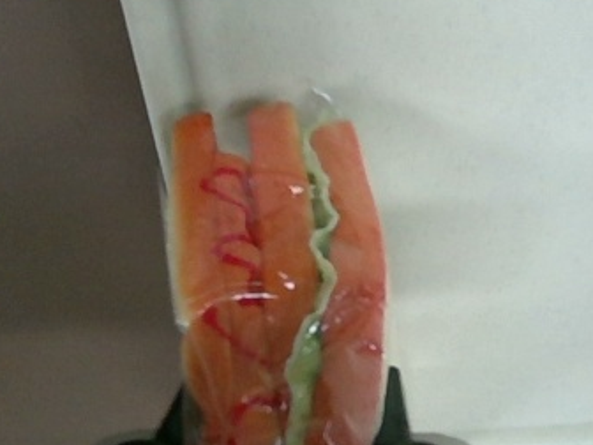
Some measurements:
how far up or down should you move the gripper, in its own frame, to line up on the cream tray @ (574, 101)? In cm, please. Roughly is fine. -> Up by 7cm.
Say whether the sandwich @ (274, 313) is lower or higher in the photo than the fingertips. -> Higher.
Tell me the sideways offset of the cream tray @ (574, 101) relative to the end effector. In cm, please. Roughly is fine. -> Right by 8cm.
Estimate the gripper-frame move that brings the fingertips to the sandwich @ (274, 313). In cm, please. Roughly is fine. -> Left by 0cm, up by 3cm, back by 3cm.
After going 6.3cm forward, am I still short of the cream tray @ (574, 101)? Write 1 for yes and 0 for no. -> 0
